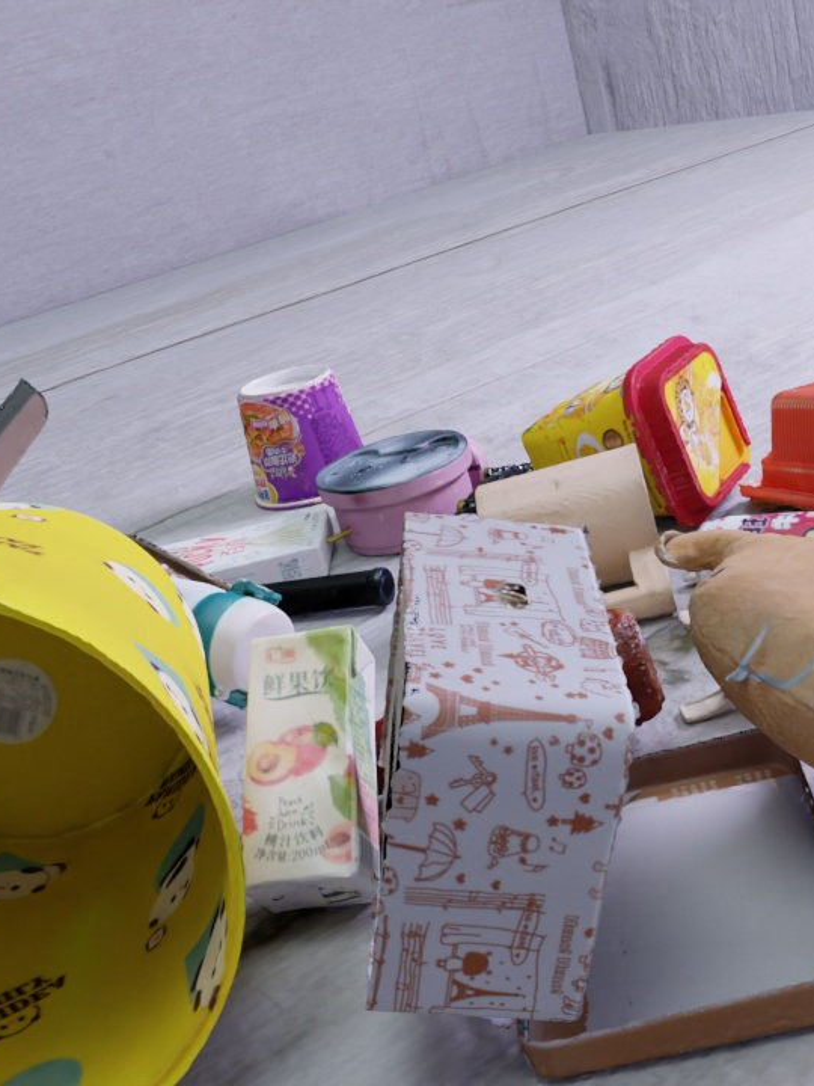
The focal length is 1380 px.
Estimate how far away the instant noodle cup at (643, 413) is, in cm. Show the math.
Endpoints: (531, 465), (717, 355)
Physical size ≈ 15.0 cm
Size in the image = √((717 − 531)² + (465 − 355)²) = 216 px
Distance from the camera = focal length × physical size ÷ size in the image = 1380 × 15.0 ÷ 216 = 95.8 cm
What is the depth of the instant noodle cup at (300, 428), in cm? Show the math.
Endpoints: (288, 368), (314, 503)
Physical size ≈ 11.8 cm
Size in the image = √((314 − 288)² + (503 − 368)²) = 137 px
Distance from the camera = focal length × physical size ÷ size in the image = 1380 × 11.8 ÷ 137 = 118.9 cm
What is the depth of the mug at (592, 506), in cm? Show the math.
Endpoints: (600, 453), (643, 620)
Physical size ≈ 10.6 cm
Size in the image = √((643 − 600)² + (620 − 453)²) = 172 px
Distance from the camera = focal length × physical size ÷ size in the image = 1380 × 10.6 ÷ 172 = 85.0 cm
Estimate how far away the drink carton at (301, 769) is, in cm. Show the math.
Endpoints: (310, 631), (310, 908)
Physical size ≈ 12.6 cm
Size in the image = 908 − 631 = 277 px
Distance from the camera = focal length × physical size ÷ size in the image = 1380 × 12.6 ÷ 277 = 62.8 cm
